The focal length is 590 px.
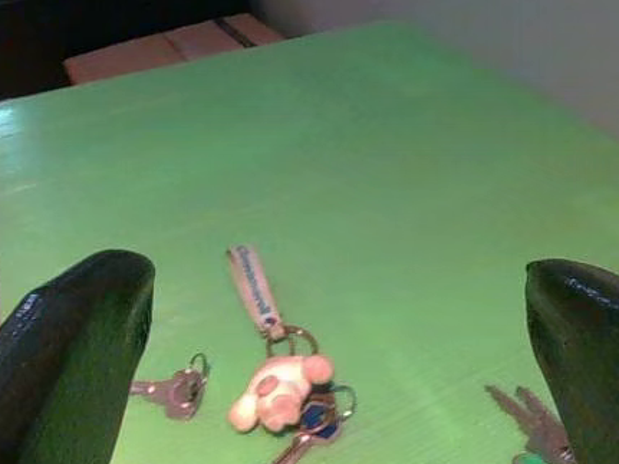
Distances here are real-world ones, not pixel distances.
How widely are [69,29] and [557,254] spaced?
30.44 inches

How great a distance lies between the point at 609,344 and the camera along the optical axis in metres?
0.077

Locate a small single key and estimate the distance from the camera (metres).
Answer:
(174,391), 0.291 metres

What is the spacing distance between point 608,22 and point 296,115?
0.252 metres

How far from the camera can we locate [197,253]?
37.3 centimetres

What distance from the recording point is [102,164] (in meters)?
0.452

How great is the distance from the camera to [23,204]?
16.30 inches

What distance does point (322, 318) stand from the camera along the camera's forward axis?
1.090ft

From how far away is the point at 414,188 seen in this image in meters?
0.423

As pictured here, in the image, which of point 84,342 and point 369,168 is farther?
point 369,168

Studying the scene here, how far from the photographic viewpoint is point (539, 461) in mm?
264

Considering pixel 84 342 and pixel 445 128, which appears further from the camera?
pixel 445 128

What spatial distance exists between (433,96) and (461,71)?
0.200 feet

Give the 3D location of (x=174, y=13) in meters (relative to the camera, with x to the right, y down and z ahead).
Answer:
(-0.214, -0.345, 0.914)

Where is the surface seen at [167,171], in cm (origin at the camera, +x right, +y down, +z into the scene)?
(-10.9, -4.6, 44.4)

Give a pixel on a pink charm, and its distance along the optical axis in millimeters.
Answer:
[277,388], 268 millimeters

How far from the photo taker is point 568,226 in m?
0.389

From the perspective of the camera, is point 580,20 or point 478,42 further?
point 478,42

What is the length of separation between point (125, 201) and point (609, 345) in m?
0.383
